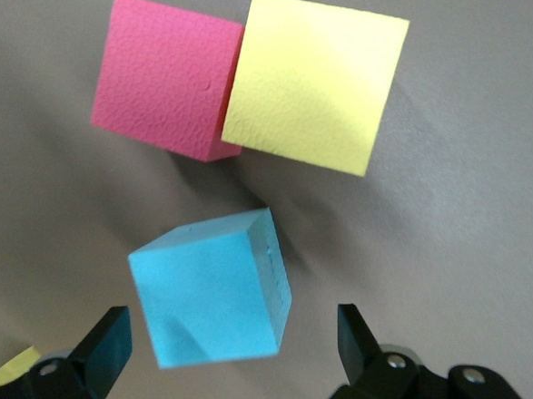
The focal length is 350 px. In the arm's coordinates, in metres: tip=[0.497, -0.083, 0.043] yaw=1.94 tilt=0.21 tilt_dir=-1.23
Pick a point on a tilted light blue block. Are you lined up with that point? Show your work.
Tilted light blue block: at (212, 290)
Where the gripper would land: (235, 310)
Error right in the image ≈ -0.008 m
Error up in the image ≈ 0.014 m
Image right, in the arm's axes = (cos(yaw), sin(yaw)) = (cos(1.94), sin(1.94)) = (-0.361, 0.933)
Image up, in the arm's axes = (-sin(yaw), cos(yaw)) = (-0.933, -0.361)
Move = error right × image right + error up × image up = -0.008 × (-0.361, 0.933) + 0.014 × (-0.933, -0.361) = (-0.010, -0.013) m
Goal = tip + move = (0.497, -0.083) + (-0.010, -0.013) = (0.487, -0.096) m
Distance to move = √((-0.010)² + (-0.013)²) = 0.016 m
Lined up (within 0.02 m)? 0.016 < 0.02, so yes
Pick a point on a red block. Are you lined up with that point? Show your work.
Red block: at (166, 77)
Where the gripper would land: (235, 310)
Error right in the image ≈ -0.025 m
Error up in the image ≈ 0.106 m
Image right, in the arm's axes = (cos(yaw), sin(yaw)) = (cos(1.94), sin(1.94)) = (-0.361, 0.933)
Image up, in the arm's axes = (-sin(yaw), cos(yaw)) = (-0.933, -0.361)
Move = error right × image right + error up × image up = -0.025 × (-0.361, 0.933) + 0.106 × (-0.933, -0.361) = (-0.090, -0.062) m
Goal = tip + move = (0.497, -0.083) + (-0.090, -0.062) = (0.407, -0.145) m
Distance to move = √((-0.090)² + (-0.062)²) = 0.109 m
Lined up (within 0.02 m)? 0.109 ≥ 0.02, so no
